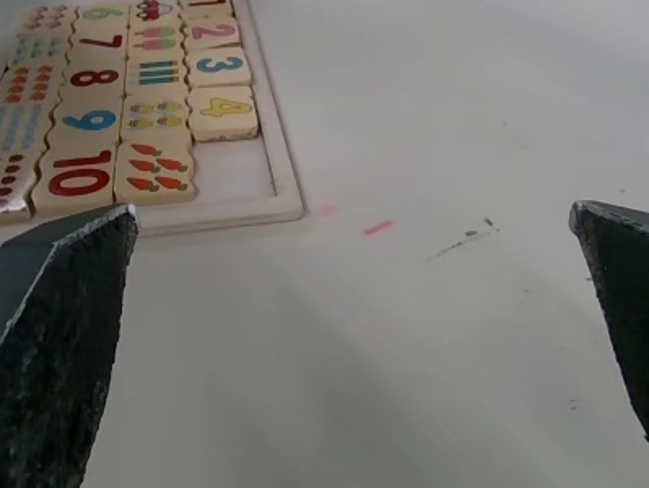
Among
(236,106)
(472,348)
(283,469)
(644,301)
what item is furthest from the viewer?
(236,106)

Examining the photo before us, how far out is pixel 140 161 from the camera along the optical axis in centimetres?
24.0

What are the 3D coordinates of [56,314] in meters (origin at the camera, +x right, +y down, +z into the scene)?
(-0.030, 0.008, 0.072)

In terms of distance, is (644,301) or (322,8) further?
(322,8)

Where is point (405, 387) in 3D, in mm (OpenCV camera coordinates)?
(21, 38, 175)

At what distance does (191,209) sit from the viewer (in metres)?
0.224

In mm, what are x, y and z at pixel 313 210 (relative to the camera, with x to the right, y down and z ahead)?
(-4, -12, 228)

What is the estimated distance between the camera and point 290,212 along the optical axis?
22.3 centimetres

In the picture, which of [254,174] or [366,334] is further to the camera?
[254,174]

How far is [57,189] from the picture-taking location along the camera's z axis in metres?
0.227

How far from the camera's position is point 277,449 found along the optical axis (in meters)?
0.160

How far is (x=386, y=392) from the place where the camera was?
173mm

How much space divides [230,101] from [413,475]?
0.582ft

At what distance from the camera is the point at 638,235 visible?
87 millimetres

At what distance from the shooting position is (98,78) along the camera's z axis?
0.290m

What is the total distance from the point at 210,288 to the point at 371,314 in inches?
1.95

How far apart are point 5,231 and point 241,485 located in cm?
12.3

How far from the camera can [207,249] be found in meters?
0.211

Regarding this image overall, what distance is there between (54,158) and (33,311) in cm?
19.4

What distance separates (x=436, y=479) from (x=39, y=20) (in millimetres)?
314

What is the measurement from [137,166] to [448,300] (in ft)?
0.405

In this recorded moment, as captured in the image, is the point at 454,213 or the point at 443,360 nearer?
the point at 443,360

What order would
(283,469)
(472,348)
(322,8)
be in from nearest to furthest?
(283,469), (472,348), (322,8)
